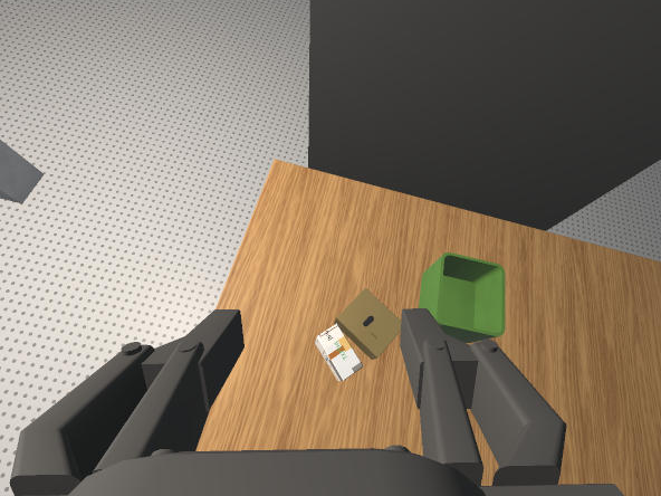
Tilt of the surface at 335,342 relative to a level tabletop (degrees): 0
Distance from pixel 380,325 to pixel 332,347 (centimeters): 7.5
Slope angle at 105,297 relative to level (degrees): 0
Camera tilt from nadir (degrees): 23
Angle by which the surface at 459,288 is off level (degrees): 0
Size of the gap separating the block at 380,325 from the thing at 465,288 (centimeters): 2.7
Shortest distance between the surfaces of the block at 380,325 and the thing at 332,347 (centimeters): 1.0
